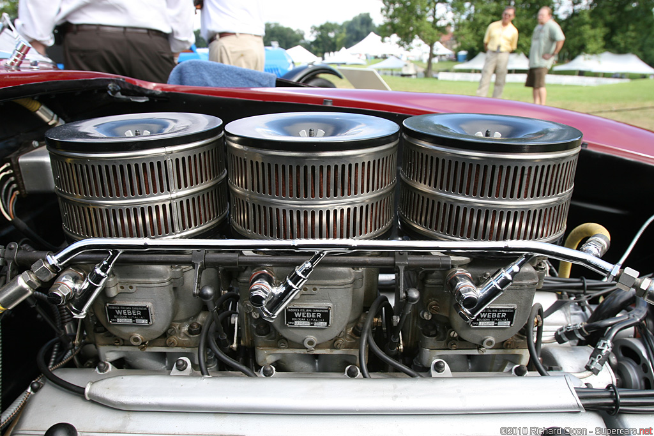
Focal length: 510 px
teleop here, will the mesh air filter housing at (486, 176) fit between the pads at 60 mm open? Write 1 for yes and 0 for no. 0
How far does the mesh air filter housing at (486, 176) lie from the point of view of this shot? Reply in plain English. In camera coordinates, the mesh air filter housing at (486, 176) has a depth of 449 mm.
Which is the closer of the two, the chrome fitting at (281, 292) or the black rubber hose at (206, 333)? Reply in plain English. For the chrome fitting at (281, 292) versus the black rubber hose at (206, 333), closer to the camera is the chrome fitting.
